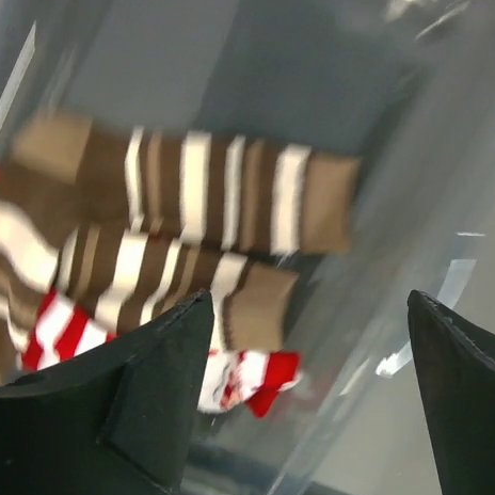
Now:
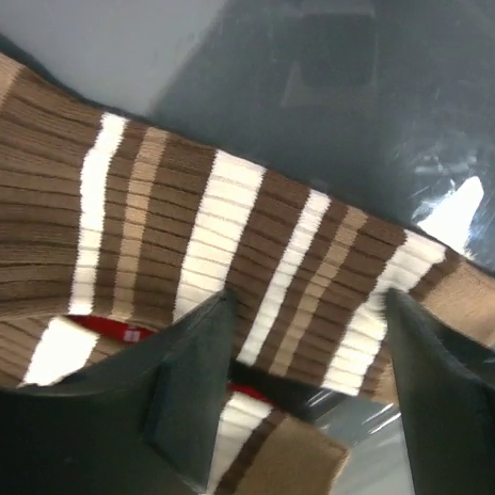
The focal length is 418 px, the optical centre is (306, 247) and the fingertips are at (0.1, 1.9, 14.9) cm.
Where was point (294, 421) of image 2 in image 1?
[260, 264]
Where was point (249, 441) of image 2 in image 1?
[238, 277]
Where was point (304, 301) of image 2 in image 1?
[248, 203]
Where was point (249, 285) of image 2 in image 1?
[218, 201]
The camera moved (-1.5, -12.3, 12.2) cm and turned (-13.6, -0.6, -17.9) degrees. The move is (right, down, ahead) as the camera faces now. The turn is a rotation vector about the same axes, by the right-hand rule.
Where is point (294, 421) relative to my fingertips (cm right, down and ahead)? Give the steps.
Match in image 1: (260, 264)
Lens distortion: small
Without the rotation = (260, 264) rotated by (13.6, 0.6, 17.9) degrees = (276, 151)
Parallax in y = 151 - 421 = -270 px
Pixels from centre = 151 - 247 = -96 px
Depth = (focal length * move down - pixels from centre * move ahead) / parallax = (418 * (-12.3) - (-96) * 12.2) / (-270) = (-5141.4 - (-1171.2)) / (-270) = -3970.2 / (-270) = 14.7 cm
Right of the camera = (x - centre x) * depth / focal length = (294 - 306) * 14.7 / 418 = -0.4 cm
Down from the camera = (y - centre y) * depth / focal length = (421 - 247) * 14.7 / 418 = 6.1 cm
Offset = (right, down, depth) - fingertips = (-0.4, 6.1, 14.7) - (0.1, 1.9, 14.9) = (-0.5, 4.2, -0.2) cm
If I closed now, would that point be between the fingertips? no
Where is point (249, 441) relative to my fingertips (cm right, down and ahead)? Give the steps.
Match in image 1: (238, 277)
Lens distortion: small
Without the rotation = (238, 277) rotated by (13.6, 0.6, 17.9) degrees = (251, 157)
Parallax in y = 157 - 441 = -284 px
Pixels from centre = 157 - 247 = -90 px
Depth = (focal length * move down - pixels from centre * move ahead) / parallax = (418 * (-12.3) - (-90) * 12.2) / (-284) = (-5141.4 - (-1098)) / (-284) = -4043.4 / (-284) = 14.2 cm
Right of the camera = (x - centre x) * depth / focal length = (249 - 306) * 14.2 / 418 = -1.9 cm
Down from the camera = (y - centre y) * depth / focal length = (441 - 247) * 14.2 / 418 = 6.6 cm
Offset = (right, down, depth) - fingertips = (-1.9, 6.6, 14.2) - (0.1, 1.9, 14.9) = (-2.0, 4.7, -0.7) cm
If I closed now, would that point be between the fingertips? no
